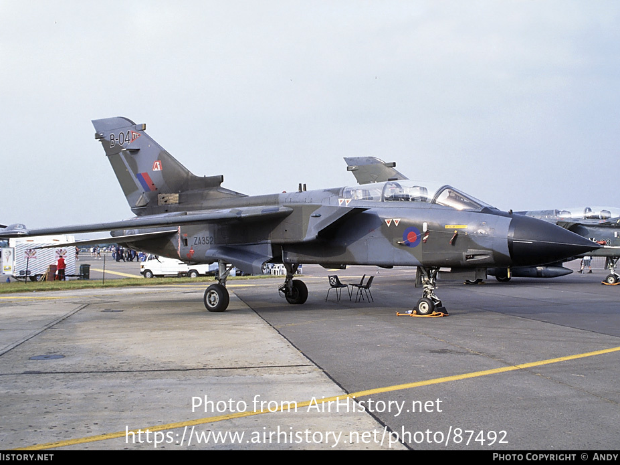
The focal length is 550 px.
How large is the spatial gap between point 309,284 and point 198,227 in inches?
410

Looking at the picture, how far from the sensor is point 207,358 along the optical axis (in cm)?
707

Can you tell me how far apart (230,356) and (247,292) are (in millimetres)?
12321

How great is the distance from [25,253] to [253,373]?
28.4 metres

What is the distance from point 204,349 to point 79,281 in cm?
2071

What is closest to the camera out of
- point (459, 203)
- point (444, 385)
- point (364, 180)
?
point (444, 385)

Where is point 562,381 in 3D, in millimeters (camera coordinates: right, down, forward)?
(2639, 1561, 5676)

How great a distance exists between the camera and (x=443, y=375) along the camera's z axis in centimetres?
602

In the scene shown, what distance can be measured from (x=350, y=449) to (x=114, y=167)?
14.1m

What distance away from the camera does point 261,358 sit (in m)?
7.07

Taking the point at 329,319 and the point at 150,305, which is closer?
the point at 329,319

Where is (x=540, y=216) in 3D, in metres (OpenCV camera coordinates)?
(9.64, -0.67, 22.75)

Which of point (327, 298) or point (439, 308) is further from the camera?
point (327, 298)

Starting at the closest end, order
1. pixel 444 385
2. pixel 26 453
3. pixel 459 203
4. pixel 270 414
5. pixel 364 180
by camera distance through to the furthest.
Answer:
pixel 26 453 → pixel 270 414 → pixel 444 385 → pixel 459 203 → pixel 364 180

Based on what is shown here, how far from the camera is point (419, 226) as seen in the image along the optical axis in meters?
10.9

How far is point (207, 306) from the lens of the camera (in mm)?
12795

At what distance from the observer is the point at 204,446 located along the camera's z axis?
387cm

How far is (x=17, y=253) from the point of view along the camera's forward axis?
99.6 ft

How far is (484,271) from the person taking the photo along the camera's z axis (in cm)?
1067

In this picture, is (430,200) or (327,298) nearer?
(430,200)

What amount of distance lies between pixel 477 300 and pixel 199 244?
7.85 metres

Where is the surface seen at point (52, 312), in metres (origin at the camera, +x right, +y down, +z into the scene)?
(-6.16, 1.91, 13.13)

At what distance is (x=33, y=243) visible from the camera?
30.4 metres
